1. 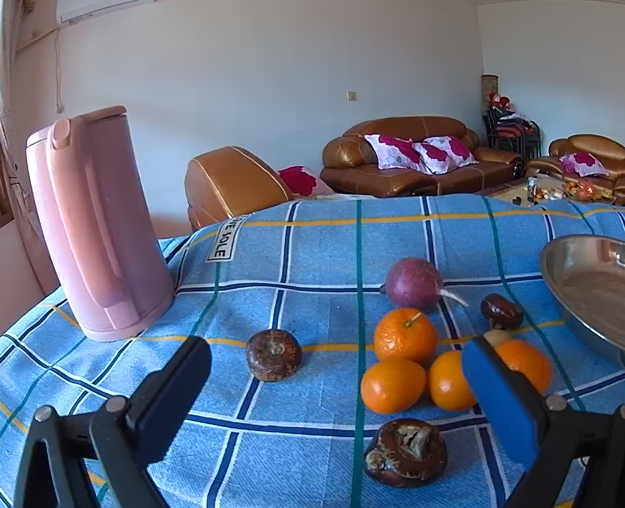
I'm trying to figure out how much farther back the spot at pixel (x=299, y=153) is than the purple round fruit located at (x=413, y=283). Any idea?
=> About 2.302 m.
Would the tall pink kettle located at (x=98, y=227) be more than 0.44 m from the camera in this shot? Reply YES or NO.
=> NO.
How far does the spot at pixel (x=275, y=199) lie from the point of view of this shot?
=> About 1.178 m.
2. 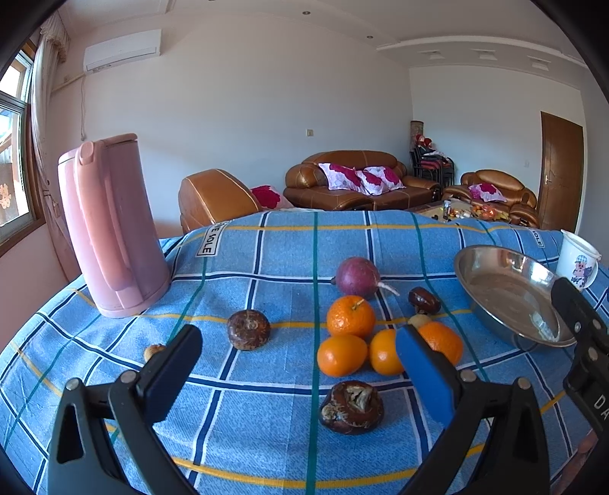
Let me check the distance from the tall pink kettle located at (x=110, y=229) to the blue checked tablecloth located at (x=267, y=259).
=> About 0.206 m.
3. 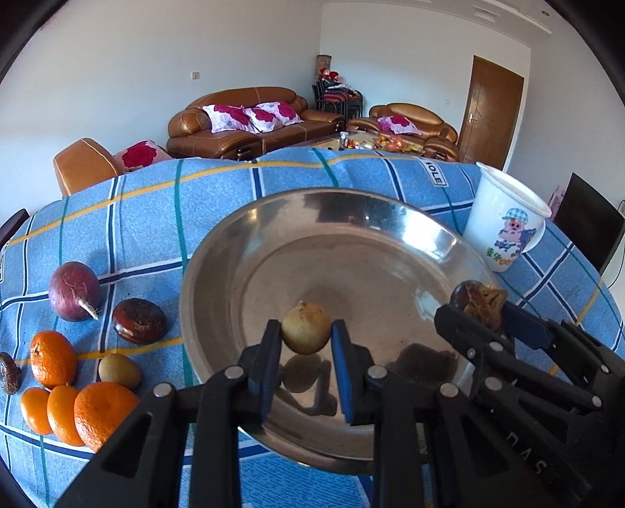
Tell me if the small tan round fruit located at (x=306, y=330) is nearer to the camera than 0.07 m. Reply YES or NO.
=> NO.
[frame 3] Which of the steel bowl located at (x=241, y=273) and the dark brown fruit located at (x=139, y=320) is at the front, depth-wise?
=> The dark brown fruit.
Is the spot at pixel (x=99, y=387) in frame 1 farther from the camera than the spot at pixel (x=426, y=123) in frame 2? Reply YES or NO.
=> NO.
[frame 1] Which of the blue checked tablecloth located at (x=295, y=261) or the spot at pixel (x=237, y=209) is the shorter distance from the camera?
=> The blue checked tablecloth located at (x=295, y=261).
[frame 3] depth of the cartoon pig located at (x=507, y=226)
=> About 0.174 m.
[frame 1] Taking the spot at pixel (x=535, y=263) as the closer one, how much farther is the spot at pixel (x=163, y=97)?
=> About 1.582 m.
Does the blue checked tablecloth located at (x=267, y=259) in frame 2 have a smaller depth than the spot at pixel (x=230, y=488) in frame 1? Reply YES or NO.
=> NO.
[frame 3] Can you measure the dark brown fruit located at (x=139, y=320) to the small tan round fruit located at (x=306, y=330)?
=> About 0.107 m.
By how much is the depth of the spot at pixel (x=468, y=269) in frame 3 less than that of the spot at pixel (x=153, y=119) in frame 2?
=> 1.423 m.
